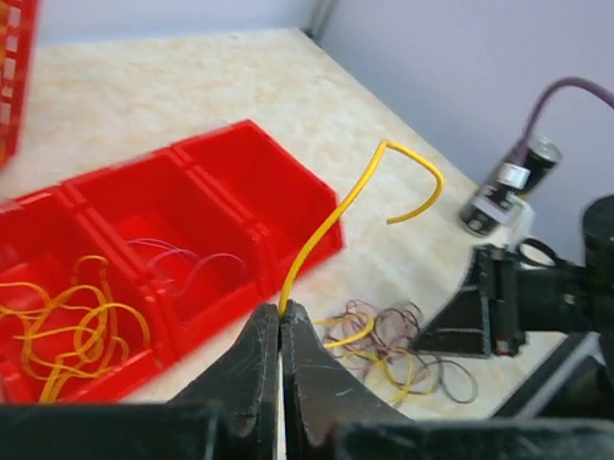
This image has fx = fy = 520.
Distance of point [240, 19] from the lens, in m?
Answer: 0.917 m
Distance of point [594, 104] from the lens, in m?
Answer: 0.754 m
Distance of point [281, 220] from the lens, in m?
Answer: 0.605 m
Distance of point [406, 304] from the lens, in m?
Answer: 0.601 m
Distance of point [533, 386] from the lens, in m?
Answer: 0.589 m
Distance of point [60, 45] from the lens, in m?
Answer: 0.702 m
